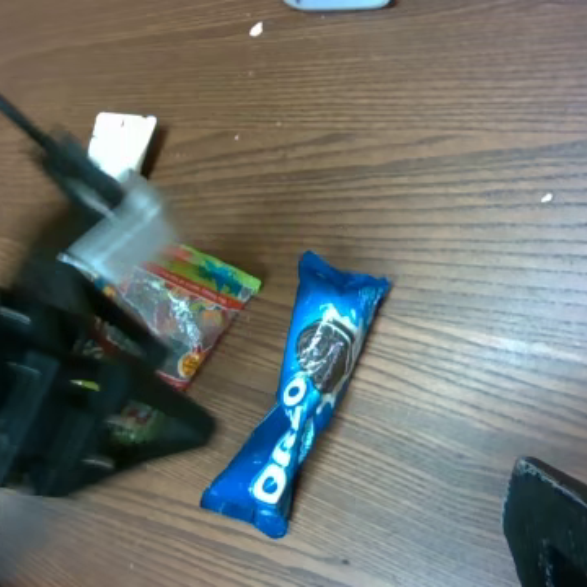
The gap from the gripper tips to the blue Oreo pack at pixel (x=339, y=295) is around 24.4 centimetres.
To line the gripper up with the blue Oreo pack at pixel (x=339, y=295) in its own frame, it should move 5.7 centimetres to the right and 6.8 centimetres down.
